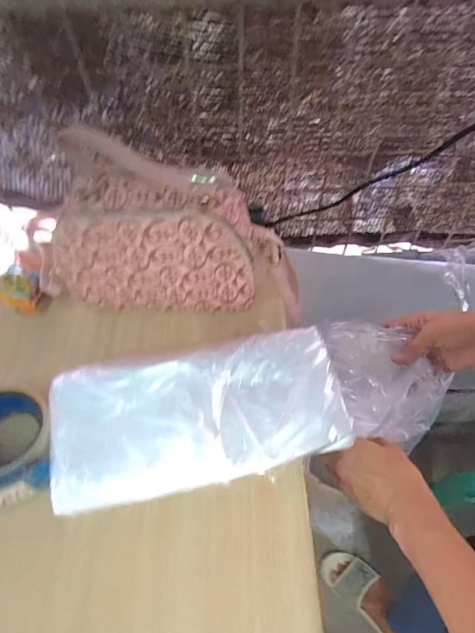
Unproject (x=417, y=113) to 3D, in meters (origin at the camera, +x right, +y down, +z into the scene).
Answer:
(0.225, -0.255, 0.502)

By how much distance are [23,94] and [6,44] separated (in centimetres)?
4.9

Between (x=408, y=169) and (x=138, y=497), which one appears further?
(x=408, y=169)

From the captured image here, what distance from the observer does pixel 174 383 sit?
39.2 centimetres

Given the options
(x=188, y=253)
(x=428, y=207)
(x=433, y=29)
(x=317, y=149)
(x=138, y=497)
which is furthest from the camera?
(x=428, y=207)

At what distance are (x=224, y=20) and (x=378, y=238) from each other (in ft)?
1.252

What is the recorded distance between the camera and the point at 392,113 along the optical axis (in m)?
0.502

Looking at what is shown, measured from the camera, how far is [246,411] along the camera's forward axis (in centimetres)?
38.3

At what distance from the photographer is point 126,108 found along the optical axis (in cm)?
47.1

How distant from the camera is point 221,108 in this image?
1.615 ft

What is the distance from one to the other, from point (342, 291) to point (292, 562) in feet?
1.617

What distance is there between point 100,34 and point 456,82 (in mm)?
407

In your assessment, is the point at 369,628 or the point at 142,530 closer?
the point at 142,530

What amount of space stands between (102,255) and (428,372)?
393 mm

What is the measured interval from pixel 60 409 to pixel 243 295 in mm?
223

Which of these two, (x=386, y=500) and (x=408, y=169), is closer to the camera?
(x=386, y=500)

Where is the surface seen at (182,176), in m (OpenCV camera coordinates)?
(-0.054, -0.137, 0.392)

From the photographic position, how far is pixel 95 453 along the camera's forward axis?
14.08 inches

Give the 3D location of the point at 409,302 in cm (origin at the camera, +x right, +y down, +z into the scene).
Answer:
(31.7, -2.7, 73.9)

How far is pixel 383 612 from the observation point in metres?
1.015

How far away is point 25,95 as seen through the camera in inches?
17.45

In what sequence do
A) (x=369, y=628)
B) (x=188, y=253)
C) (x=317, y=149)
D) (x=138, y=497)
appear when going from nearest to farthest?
(x=138, y=497) < (x=188, y=253) < (x=317, y=149) < (x=369, y=628)

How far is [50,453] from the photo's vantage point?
0.361 meters
